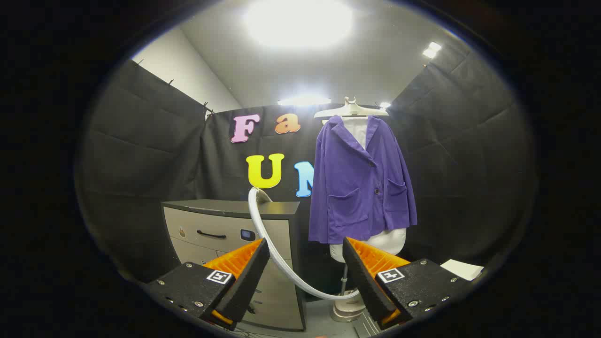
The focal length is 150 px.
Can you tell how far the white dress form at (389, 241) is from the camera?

approx. 48.6 cm

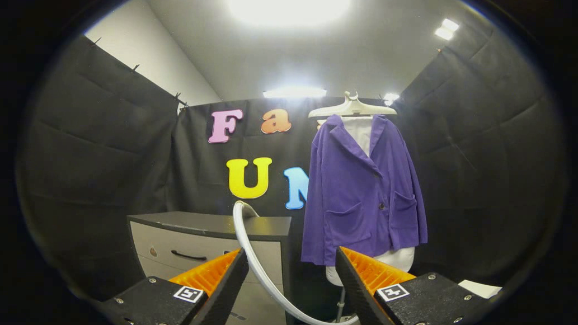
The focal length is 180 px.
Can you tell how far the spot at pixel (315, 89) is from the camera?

approx. 315.1 cm

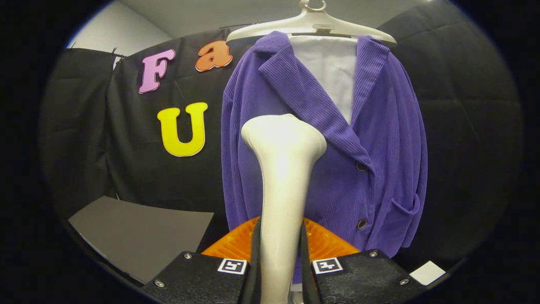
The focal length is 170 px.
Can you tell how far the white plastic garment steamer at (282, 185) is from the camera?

approx. 12.4 cm

